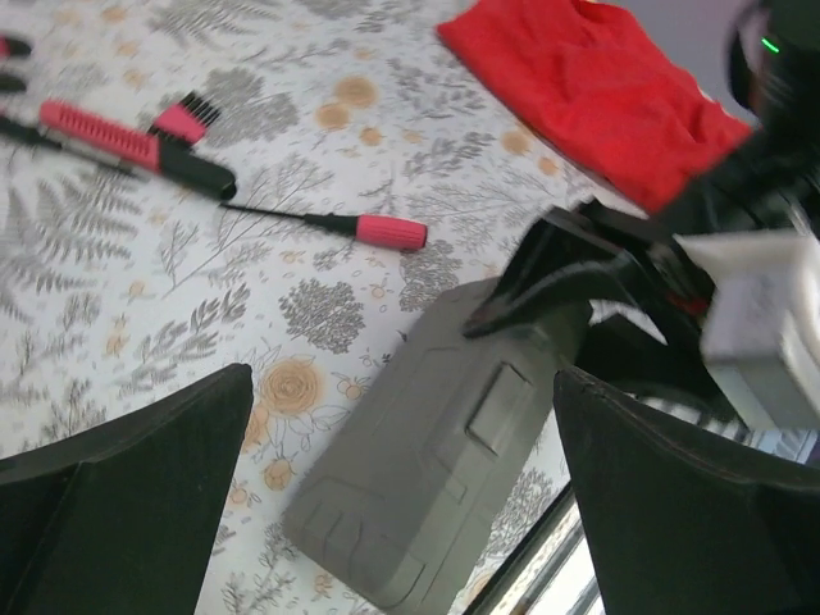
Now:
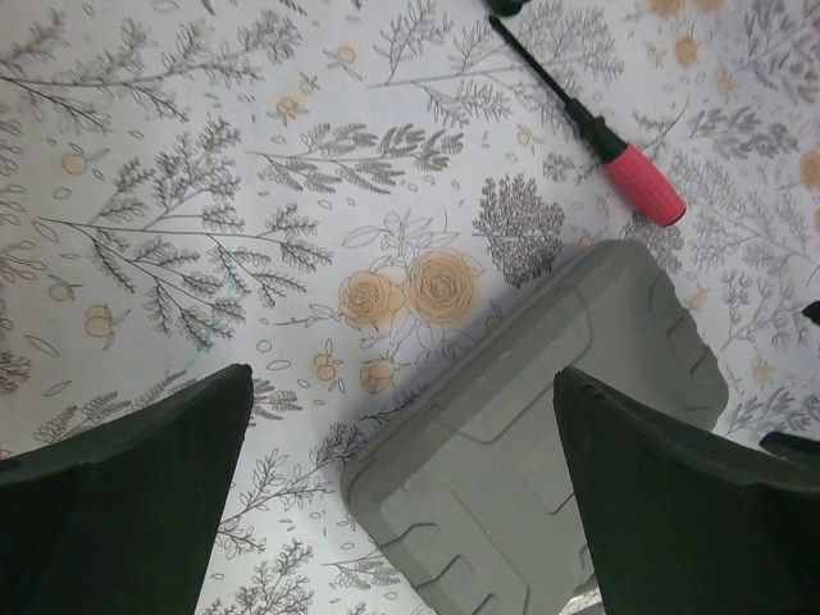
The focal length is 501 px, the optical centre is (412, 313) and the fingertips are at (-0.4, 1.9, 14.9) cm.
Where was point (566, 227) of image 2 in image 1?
[357, 291]
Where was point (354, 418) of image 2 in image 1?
[278, 514]
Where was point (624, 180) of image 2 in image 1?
[371, 237]
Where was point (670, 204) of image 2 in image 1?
[412, 231]
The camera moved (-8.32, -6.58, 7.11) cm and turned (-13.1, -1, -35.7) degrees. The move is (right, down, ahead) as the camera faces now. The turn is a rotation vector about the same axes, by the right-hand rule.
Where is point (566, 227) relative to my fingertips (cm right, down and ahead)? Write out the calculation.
In image 1: (357, 291)
Lens distortion: small
Without the rotation = (357, 291) rotated by (13.1, 1, 35.7) degrees = (423, 154)
Parallax in x = 423 - 566 = -143 px
Pixels from centre = 423 - 412 = 11 px
Depth = (focal length * move right - pixels from centre * move ahead) / parallax = (501 * (-8.32) - 11 * 7.11) / (-143) = (-4168.32 - 78.21) / (-143) = -4246.53 / (-143) = 29.7 cm
Right of the camera = (x - centre x) * depth / focal length = (566 - 412) * 29.7 / 501 = 9.1 cm
Down from the camera = (y - centre y) * depth / focal length = (227 - 313) * 29.7 / 501 = -5.1 cm
Offset = (right, down, depth) - fingertips = (9.1, -5.1, 29.7) - (-0.4, 1.9, 14.9) = (9.5, -7.0, 14.8) cm
Between the fingers? no
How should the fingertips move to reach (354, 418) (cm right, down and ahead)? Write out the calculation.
In image 1: (278, 514)
Lens distortion: small
Without the rotation = (278, 514) rotated by (13.1, 1, 35.7) degrees = (238, 291)
Parallax in y = 291 - 418 = -127 px
Pixels from centre = 291 - 313 = -22 px
Depth = (focal length * move down - pixels from centre * move ahead) / parallax = (501 * (-6.58) - (-22) * 7.11) / (-127) = (-3296.58 - (-156.42)) / (-127) = -3140.16 / (-127) = 24.7 cm
Right of the camera = (x - centre x) * depth / focal length = (354 - 412) * 24.7 / 501 = -2.9 cm
Down from the camera = (y - centre y) * depth / focal length = (418 - 313) * 24.7 / 501 = 5.2 cm
Offset = (right, down, depth) - fingertips = (-2.9, 5.2, 24.7) - (-0.4, 1.9, 14.9) = (-2.5, 3.3, 9.8) cm
Between the fingers? no
